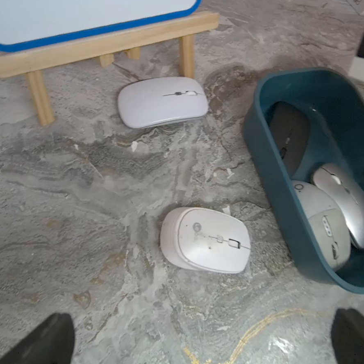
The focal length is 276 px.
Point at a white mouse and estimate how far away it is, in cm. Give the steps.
Pixel: (207, 240)
Opposite edges: (160, 235), (250, 244)
Span in the image = √((250 - 160)² + (244 - 235)²) = 90 px
Real span ≈ 9.8 cm
Depth = focal length · real span / span in the image = 276 · 9.8 / 90 = 30.1 cm
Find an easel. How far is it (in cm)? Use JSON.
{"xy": [105, 44], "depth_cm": 25.6}
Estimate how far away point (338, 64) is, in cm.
47.2
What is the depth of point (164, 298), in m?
0.27
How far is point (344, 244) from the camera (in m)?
0.31
